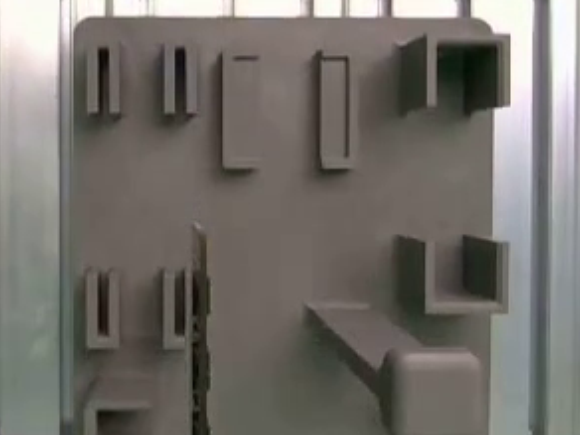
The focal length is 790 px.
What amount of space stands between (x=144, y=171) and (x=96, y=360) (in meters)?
0.096

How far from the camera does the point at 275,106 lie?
388 mm

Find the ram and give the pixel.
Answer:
(197, 330)

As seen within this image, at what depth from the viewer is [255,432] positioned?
15.73 inches

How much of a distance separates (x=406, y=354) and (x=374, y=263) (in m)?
0.136

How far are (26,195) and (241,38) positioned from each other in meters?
0.131

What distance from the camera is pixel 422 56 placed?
366 millimetres

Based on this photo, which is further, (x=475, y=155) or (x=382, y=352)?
(x=475, y=155)

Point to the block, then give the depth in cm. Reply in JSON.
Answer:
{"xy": [434, 394], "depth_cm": 26.6}

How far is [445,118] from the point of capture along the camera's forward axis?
15.90 inches

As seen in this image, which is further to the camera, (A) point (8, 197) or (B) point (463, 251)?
(B) point (463, 251)

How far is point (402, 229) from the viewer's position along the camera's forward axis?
402mm

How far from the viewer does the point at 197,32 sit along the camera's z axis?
0.379m

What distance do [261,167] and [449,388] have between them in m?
0.159

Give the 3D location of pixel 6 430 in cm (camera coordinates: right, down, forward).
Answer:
(-14.2, 10.8, 38.4)

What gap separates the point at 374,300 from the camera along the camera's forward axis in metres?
0.402

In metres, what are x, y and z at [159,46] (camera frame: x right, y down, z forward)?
(-0.063, -0.083, 0.377)

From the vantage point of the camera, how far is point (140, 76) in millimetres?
376

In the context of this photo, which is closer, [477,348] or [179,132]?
[179,132]
